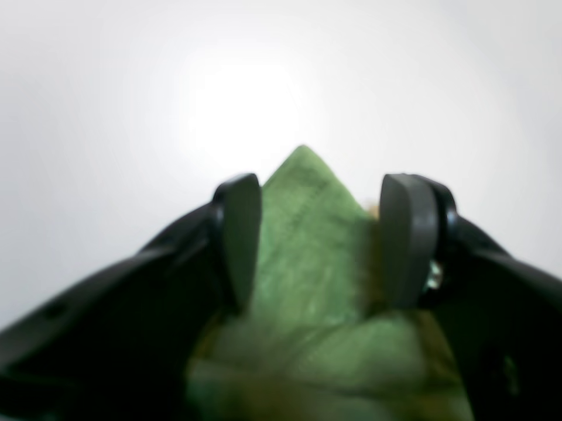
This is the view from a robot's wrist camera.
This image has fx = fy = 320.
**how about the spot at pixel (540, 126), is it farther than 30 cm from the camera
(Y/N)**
N

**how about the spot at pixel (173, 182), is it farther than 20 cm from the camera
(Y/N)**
N

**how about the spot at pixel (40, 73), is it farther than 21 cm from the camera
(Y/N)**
N

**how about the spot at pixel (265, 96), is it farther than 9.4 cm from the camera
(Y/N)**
Y

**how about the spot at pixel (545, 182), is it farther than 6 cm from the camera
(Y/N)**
Y

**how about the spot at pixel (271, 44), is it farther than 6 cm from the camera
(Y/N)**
Y

